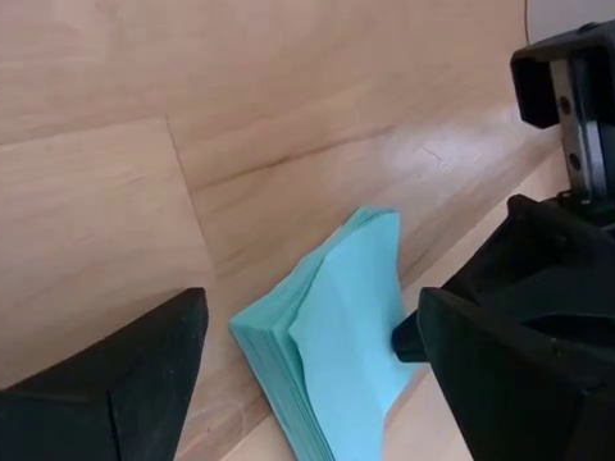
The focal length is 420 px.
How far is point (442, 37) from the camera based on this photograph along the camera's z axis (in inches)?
9.31

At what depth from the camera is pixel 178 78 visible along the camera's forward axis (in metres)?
0.108

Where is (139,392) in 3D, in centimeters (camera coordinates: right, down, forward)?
(-2.8, 2.6, 6.5)

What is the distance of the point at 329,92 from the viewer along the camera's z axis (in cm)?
15.7

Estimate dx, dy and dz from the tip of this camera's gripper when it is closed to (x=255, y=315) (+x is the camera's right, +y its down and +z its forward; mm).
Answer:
(-16, 5, 10)

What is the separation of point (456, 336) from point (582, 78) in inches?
3.81

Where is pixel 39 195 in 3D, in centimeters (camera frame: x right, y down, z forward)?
(-5.6, -0.7, 8.1)

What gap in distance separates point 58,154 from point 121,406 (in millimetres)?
56

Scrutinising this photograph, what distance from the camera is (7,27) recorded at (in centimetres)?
7.8

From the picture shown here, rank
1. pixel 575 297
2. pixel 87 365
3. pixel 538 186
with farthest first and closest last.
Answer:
pixel 538 186 → pixel 575 297 → pixel 87 365

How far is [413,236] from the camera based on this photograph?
202 mm

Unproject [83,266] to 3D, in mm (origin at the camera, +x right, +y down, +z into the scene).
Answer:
(-49, 8, 88)

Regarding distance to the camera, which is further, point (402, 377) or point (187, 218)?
point (402, 377)

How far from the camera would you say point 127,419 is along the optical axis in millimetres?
62

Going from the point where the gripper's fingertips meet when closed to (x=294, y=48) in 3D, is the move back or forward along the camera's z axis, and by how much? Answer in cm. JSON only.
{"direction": "forward", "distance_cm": 3.3}

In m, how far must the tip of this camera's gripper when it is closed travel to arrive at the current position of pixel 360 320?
0.049

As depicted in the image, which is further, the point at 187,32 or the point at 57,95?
the point at 187,32

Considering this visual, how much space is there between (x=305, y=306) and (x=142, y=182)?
0.060 meters

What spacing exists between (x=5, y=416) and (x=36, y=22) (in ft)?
0.267

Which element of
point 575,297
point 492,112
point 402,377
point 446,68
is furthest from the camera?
point 492,112

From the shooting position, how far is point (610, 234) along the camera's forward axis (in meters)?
0.146

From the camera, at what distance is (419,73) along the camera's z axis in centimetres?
21.3

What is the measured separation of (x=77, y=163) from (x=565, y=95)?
0.145 metres

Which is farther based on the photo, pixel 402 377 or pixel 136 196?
pixel 402 377

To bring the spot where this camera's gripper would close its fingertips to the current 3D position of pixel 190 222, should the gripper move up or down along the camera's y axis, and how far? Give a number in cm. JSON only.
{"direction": "up", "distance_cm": 2.1}

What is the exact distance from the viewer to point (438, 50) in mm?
233

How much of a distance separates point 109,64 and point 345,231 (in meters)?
0.095
